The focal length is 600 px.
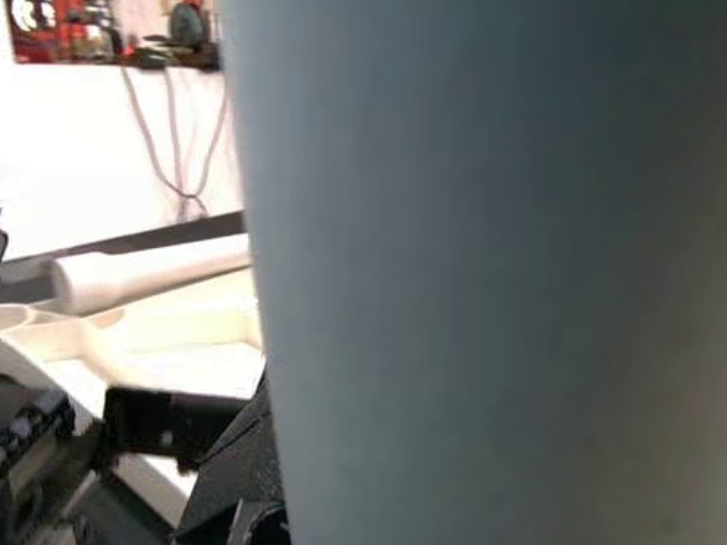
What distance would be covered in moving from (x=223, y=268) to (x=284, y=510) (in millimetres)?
537

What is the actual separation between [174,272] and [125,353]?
91mm

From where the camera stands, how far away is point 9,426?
6.84 inches

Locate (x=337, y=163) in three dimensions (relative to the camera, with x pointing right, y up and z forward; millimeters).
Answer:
(-2, 8, 43)

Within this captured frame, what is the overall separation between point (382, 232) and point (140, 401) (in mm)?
191

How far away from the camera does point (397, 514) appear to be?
0.178 feet

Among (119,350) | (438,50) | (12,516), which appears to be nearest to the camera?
(438,50)

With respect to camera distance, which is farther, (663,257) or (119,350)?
(119,350)

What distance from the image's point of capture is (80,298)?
0.49m

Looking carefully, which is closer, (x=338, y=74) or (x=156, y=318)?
(x=338, y=74)

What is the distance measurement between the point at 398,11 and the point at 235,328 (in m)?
0.51

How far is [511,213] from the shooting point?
40mm

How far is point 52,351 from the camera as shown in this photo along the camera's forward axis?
1.562 feet

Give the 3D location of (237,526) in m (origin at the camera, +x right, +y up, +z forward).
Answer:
(-0.014, -0.027, 0.066)

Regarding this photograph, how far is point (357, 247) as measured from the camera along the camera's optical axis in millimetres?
45

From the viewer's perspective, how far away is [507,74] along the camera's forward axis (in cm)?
3.6

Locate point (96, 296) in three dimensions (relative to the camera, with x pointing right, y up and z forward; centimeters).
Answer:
(-21.6, -1.9, 49.9)

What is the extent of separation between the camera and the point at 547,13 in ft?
0.11

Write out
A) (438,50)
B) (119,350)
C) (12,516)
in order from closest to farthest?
(438,50), (12,516), (119,350)

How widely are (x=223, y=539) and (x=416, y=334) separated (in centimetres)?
3.8

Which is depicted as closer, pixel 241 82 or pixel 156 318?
pixel 241 82

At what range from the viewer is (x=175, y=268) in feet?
1.83

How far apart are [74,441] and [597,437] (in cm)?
19.5
